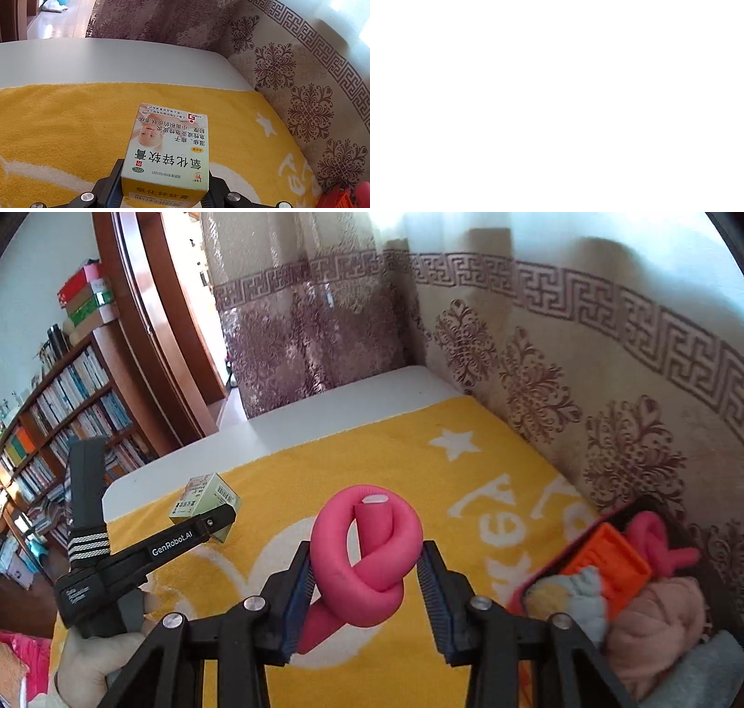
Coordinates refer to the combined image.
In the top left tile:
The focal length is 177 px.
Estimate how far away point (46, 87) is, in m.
0.199
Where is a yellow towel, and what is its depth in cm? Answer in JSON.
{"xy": [44, 131], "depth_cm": 16.1}
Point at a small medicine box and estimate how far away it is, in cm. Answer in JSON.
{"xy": [169, 154], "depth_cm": 9.0}
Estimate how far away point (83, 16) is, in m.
1.914
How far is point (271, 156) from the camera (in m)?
0.252
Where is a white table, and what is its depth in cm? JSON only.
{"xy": [72, 58], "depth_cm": 26.1}
